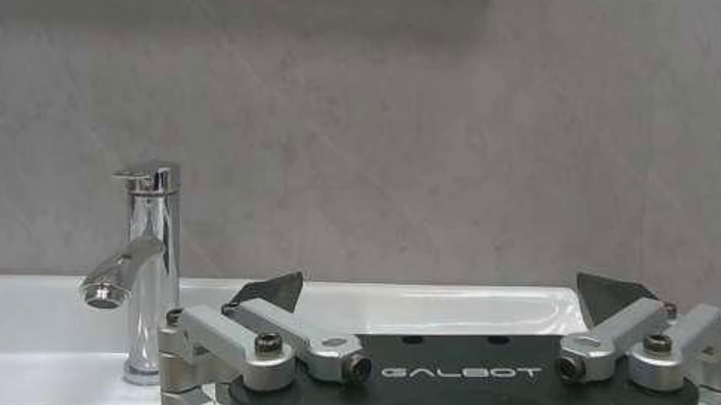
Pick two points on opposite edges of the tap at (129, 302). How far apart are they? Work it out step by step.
Physical span ≈ 18.7 cm
Edges: (128, 380), (131, 166)
Span in pixels = √((131 − 128)² + (380 − 166)²) = 214 px
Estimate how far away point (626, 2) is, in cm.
59.7
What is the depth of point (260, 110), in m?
0.565
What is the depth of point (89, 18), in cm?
54.3
